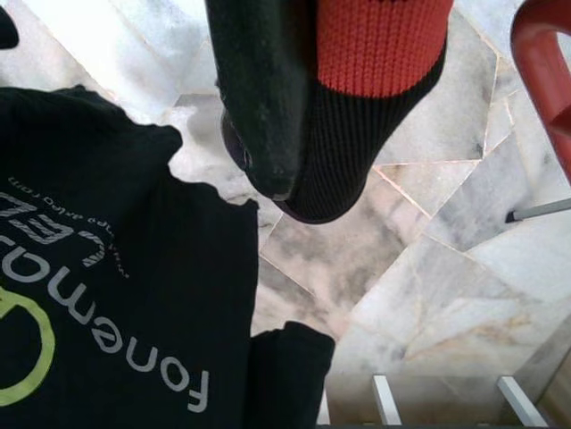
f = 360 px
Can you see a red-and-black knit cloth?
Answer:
Yes
